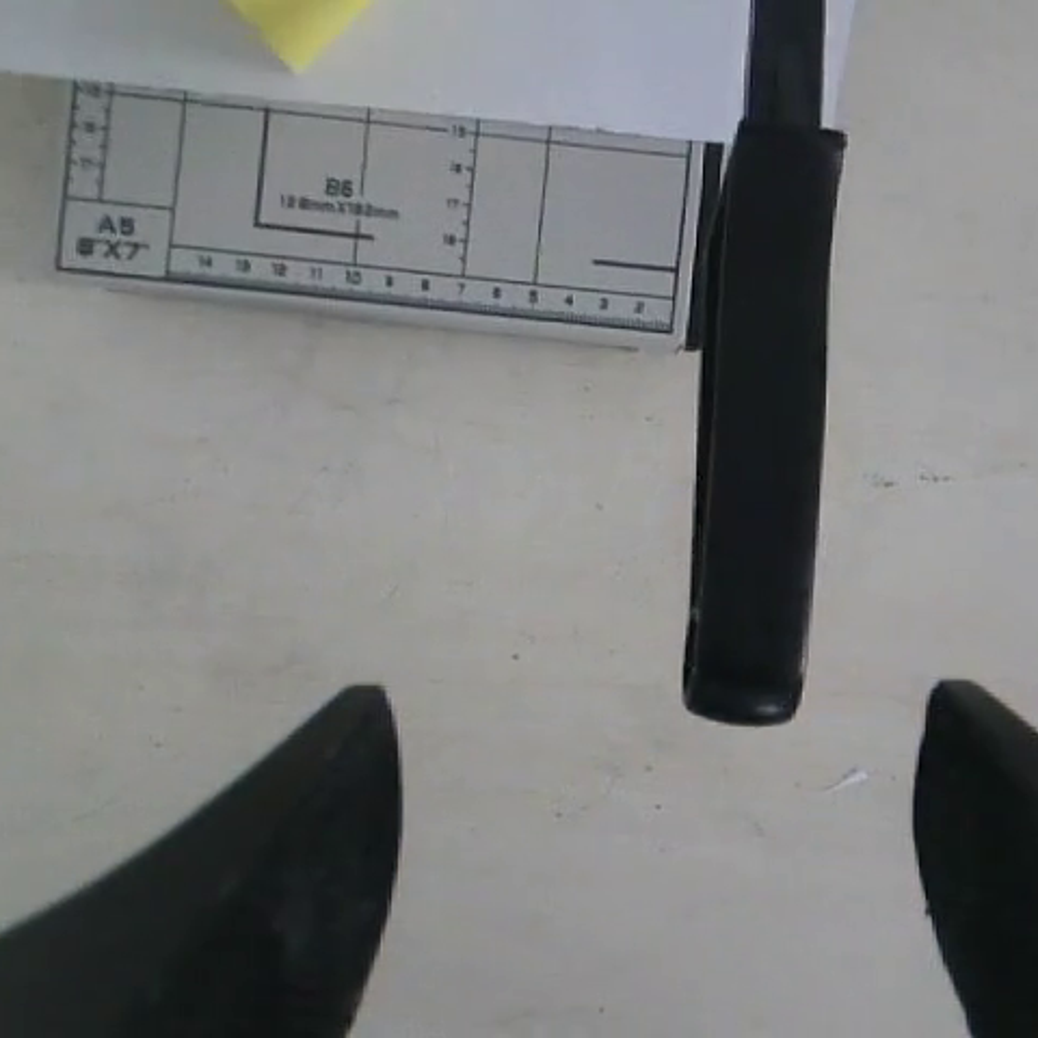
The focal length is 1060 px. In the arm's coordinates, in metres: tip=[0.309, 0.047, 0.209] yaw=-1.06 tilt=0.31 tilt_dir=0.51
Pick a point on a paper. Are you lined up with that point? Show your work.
Paper: pixel (301, 31)
Where the gripper would land: (649, 544)
Gap right in the picture ≈ -0.094 m
Gap up in the picture ≈ 0.137 m
Picture right, in the arm's axes = (cos(yaw), sin(yaw)) = (cos(-1.06), sin(-1.06)) = (0.489, -0.872)
Picture up, in the arm's axes = (-sin(yaw), cos(yaw)) = (0.872, 0.489)
Move = gap right × picture right + gap up × picture up = -0.094 × (0.489, -0.872) + 0.137 × (0.872, 0.489) = (0.073, 0.149) m
Target = tip + move = (0.309, 0.047) + (0.073, 0.149) = (0.382, 0.196) m
Length of the move = √(0.073² + 0.149²) = 0.166 m
Lined up (within 0.02 m)? 0.166 ≥ 0.02, so no
